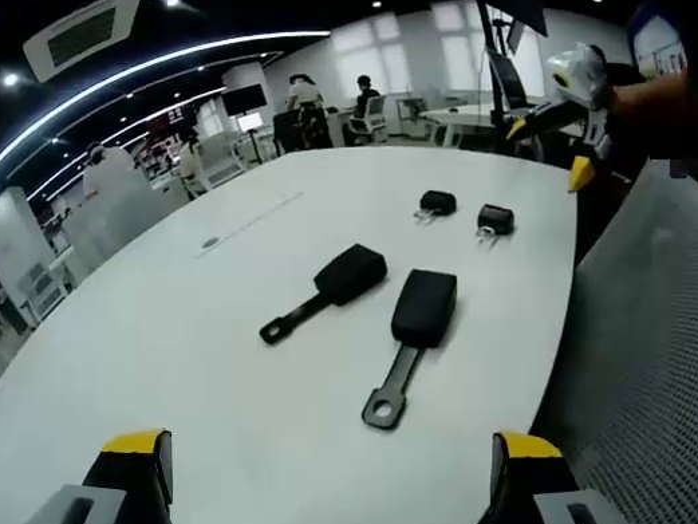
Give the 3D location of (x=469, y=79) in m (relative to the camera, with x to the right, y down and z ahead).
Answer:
(1.596, -2.412, 2.903)

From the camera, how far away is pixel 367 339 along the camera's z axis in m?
0.265

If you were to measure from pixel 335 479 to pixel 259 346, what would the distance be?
16.8 centimetres

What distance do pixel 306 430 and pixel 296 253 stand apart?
0.278 metres

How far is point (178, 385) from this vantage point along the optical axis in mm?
257

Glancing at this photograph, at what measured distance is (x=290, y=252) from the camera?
43.9 cm

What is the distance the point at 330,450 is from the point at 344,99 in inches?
198.61

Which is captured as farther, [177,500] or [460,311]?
[460,311]

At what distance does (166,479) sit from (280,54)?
670.6 cm

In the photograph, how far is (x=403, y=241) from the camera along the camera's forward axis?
0.393 m

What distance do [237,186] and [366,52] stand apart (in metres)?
4.143

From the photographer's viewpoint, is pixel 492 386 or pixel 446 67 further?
pixel 446 67

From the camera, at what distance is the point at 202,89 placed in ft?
16.015

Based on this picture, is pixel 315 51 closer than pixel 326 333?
No

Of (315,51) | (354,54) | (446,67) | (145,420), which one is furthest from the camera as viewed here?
(315,51)

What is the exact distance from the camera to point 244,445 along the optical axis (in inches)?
7.53

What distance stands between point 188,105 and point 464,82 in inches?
210.34

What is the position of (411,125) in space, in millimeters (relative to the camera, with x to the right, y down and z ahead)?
(890, -1910, 3556)

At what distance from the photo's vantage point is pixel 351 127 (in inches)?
136.49

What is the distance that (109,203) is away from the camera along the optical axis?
2.680 feet

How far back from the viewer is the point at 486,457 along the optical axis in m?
0.148

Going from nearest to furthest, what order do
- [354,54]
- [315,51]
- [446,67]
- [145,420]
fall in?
[145,420]
[446,67]
[354,54]
[315,51]

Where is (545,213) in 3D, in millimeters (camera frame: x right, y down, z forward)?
(326, -88, 383)
